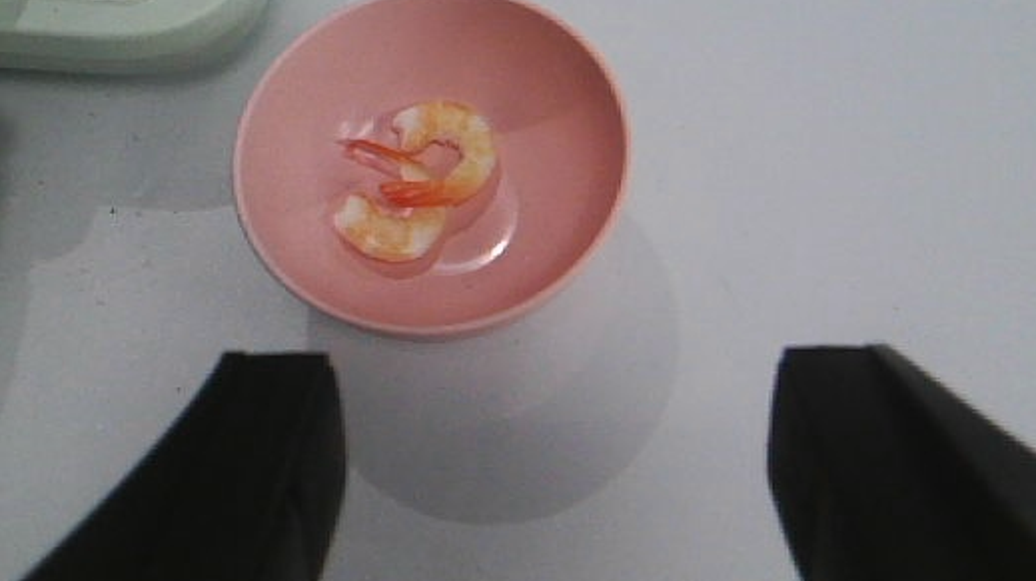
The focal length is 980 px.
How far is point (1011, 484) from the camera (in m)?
0.081
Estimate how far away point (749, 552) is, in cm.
32.1
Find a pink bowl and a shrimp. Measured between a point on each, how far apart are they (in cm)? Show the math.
Pink bowl: at (486, 48), depth ≈ 37.2 cm
Shrimp: at (454, 124), depth ≈ 37.9 cm
Difference across the image ≈ 3.1 cm
Depth difference = 37.9 − 37.2 = 0.7 cm
Distance = √(difference across the image² + depth difference²) = √(3.1² + 0.7²) = 3.2 cm
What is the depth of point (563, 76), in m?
0.361
